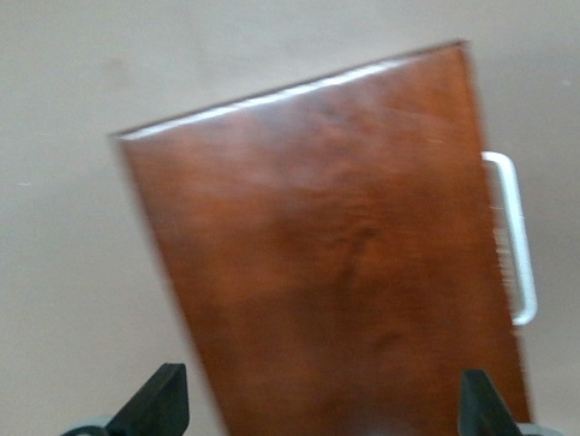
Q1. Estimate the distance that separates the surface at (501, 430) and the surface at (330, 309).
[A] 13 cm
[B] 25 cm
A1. [B] 25 cm

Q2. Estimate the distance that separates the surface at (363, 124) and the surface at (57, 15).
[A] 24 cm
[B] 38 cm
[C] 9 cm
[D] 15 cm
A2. [B] 38 cm

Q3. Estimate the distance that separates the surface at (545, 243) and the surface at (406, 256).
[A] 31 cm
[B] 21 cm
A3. [A] 31 cm

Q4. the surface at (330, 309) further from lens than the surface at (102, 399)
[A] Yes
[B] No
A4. [B] No

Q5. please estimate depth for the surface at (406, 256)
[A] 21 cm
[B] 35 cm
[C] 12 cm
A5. [B] 35 cm

